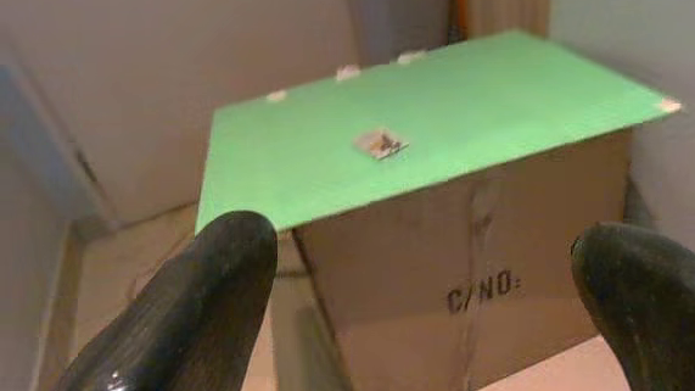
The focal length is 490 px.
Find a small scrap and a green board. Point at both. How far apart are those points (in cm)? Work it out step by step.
Small scrap: pixel (379, 141), depth ~ 66.1 cm
Green board: pixel (425, 129), depth ~ 66.9 cm
Offset in the image plane ~ 6.5 cm
Depth offset = 66.9 - 66.1 = 0.8 cm
Total distance = sqrt(offset in the image plane**2 + depth offset**2) = sqrt(6.5**2 + 0.8**2) = 6.5 cm
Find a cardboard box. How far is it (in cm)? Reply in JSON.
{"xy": [488, 275], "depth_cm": 74.0}
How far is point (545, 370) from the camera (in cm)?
90.1
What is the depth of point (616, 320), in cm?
8.6
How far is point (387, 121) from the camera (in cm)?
71.4
